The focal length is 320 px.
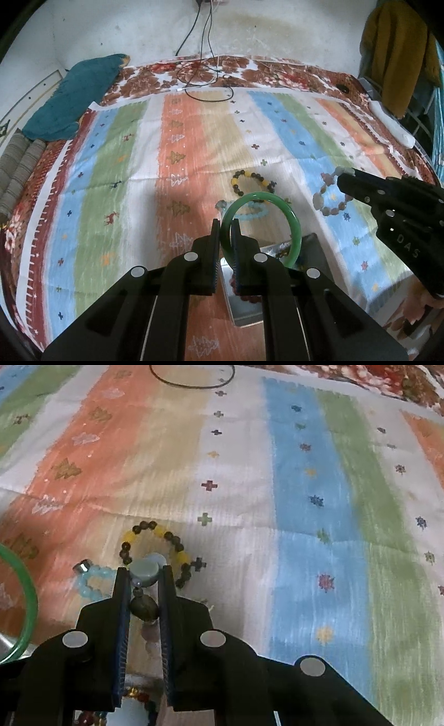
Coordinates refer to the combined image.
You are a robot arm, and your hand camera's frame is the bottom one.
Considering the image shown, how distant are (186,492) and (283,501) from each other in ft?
0.400

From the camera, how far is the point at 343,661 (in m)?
0.289

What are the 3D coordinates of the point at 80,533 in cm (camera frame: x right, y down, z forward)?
(-15.5, -1.1, 33.0)

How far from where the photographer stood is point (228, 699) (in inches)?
2.41

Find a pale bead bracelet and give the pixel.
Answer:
[144, 571]

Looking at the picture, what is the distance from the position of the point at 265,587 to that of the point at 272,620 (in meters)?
0.036

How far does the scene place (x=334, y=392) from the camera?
1.986 feet

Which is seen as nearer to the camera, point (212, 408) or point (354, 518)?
point (354, 518)

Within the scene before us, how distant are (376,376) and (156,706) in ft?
2.757

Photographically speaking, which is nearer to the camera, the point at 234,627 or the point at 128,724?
the point at 128,724

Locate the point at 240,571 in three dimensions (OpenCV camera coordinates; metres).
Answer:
(0.019, 0.027, 0.332)

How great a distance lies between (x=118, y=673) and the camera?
70mm

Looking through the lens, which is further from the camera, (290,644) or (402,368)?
(402,368)

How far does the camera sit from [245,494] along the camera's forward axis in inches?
15.54

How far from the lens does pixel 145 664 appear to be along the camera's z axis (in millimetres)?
263

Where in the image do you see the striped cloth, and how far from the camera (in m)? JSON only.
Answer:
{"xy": [331, 485], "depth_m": 0.429}

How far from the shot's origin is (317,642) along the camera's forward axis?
298 mm

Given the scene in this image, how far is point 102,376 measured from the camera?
53.0 centimetres
